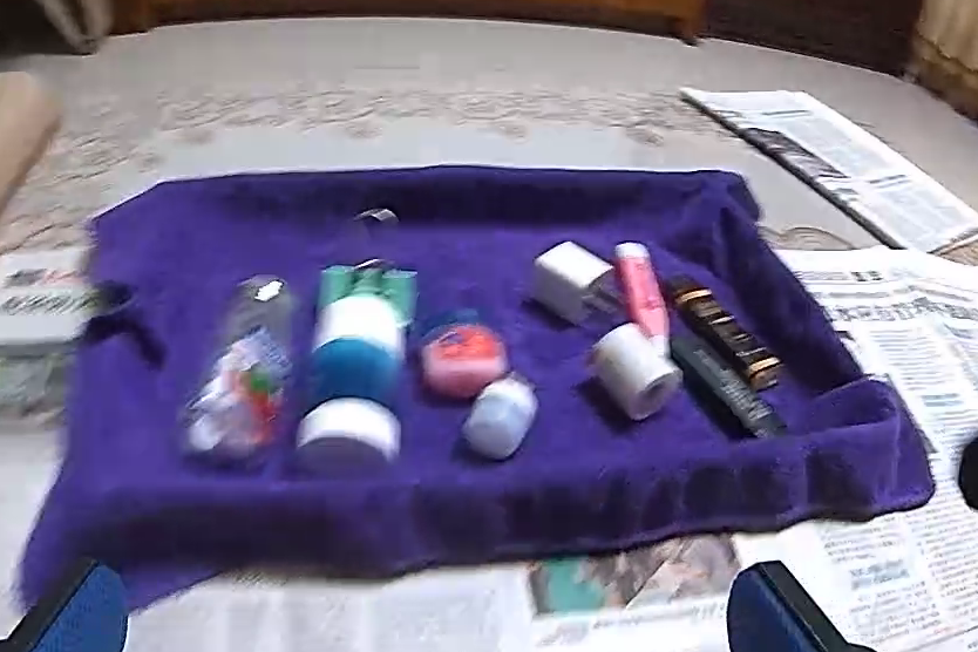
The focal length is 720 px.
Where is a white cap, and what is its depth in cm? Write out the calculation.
Location: (344, 437)
Edges: (297, 437), (399, 437)
Size in pixels = 399 - 297 = 102 px
True size ≈ 3.6 cm
Distance from the camera = focal length * true size / size in pixels = 720 * 3.6 / 102 = 25.4 cm
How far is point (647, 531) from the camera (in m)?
0.257
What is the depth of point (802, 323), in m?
0.324
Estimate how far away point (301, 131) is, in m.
0.490
